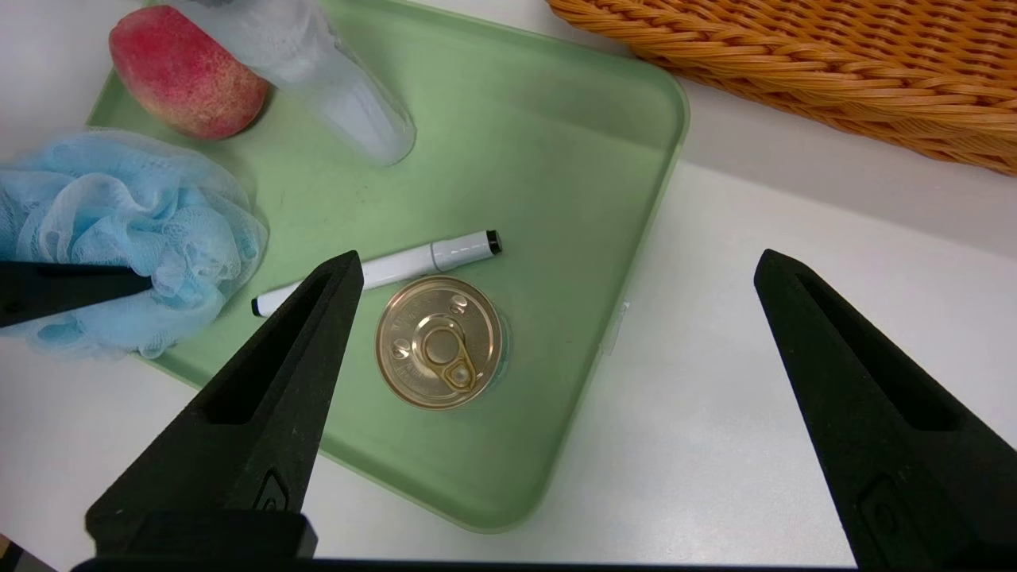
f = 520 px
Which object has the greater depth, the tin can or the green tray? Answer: The green tray
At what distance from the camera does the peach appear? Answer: 285 millimetres
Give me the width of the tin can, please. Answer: 67 millimetres
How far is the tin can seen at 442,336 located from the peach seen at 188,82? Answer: 203 millimetres
